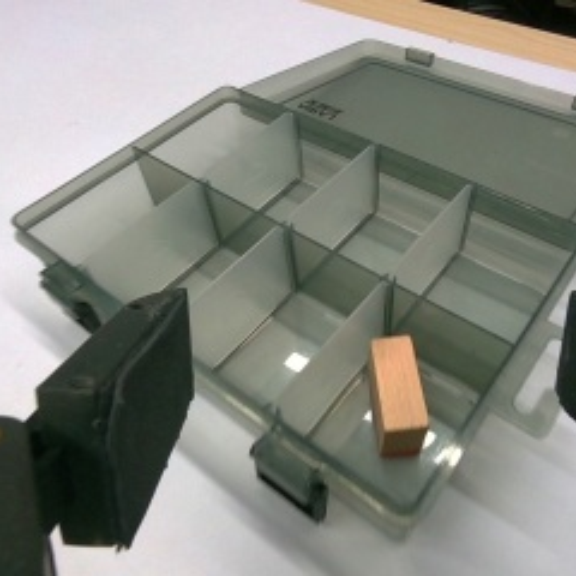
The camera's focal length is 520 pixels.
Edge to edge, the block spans 17 millimetres.
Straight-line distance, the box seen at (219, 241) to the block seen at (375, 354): 107 millimetres.
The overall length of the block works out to 41 millimetres.
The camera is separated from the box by 251 millimetres.
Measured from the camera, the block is 184 millimetres away.
